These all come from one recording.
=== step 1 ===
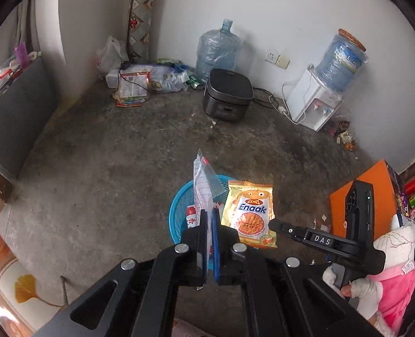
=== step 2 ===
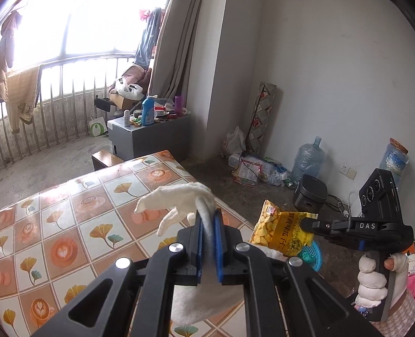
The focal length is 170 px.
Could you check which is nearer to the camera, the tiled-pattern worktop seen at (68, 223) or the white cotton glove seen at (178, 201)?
The white cotton glove.
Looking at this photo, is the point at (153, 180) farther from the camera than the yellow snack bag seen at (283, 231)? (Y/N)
Y.
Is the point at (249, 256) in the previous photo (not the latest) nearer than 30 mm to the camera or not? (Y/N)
N.
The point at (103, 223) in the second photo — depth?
282 mm.
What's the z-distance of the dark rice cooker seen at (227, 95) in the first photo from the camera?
726 mm.
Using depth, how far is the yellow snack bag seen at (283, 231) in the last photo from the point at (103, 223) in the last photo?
323 mm.
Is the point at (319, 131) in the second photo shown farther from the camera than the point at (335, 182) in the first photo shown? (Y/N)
Y.
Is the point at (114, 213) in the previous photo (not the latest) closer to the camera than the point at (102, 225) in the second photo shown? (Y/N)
N.
